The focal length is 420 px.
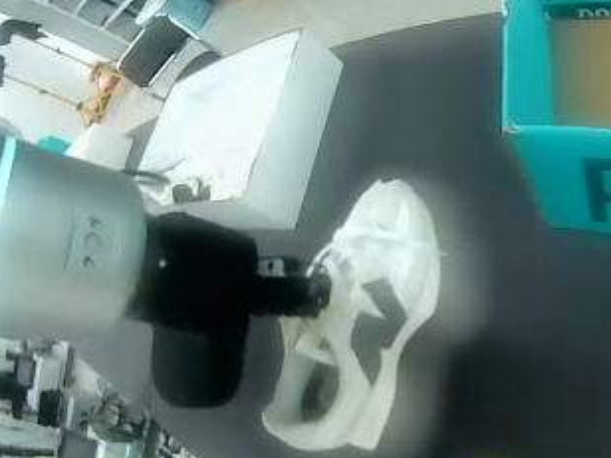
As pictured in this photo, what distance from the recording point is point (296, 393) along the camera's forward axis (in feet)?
1.223

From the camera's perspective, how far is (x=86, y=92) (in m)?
4.077

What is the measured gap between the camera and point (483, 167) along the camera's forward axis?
0.422 meters

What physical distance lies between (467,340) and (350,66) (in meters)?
0.452

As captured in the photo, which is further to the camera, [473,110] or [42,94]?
[42,94]

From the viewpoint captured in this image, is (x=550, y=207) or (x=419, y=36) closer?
(x=550, y=207)

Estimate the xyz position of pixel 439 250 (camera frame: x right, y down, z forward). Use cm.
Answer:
(13.9, 1.9, 42.1)

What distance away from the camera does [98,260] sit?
168mm

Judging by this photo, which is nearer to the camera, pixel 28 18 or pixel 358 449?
pixel 358 449

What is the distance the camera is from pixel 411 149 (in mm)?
493

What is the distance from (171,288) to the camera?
0.215 metres

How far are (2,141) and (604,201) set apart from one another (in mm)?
379

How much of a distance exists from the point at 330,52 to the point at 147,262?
520 millimetres

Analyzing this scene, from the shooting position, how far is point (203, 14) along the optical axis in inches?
132.83

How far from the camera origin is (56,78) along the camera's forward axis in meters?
3.781

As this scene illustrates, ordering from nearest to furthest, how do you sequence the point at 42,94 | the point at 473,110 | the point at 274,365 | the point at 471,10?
the point at 473,110
the point at 274,365
the point at 471,10
the point at 42,94

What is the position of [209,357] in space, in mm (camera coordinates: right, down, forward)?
(-58, 75, 235)

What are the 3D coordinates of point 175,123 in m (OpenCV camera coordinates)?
(-0.252, -0.216, 0.789)

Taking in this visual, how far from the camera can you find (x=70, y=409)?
1994 mm

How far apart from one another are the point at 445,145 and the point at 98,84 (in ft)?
15.455

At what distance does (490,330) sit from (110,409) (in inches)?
90.83

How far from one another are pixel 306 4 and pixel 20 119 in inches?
122.75

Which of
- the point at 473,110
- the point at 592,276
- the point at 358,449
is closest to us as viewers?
the point at 592,276
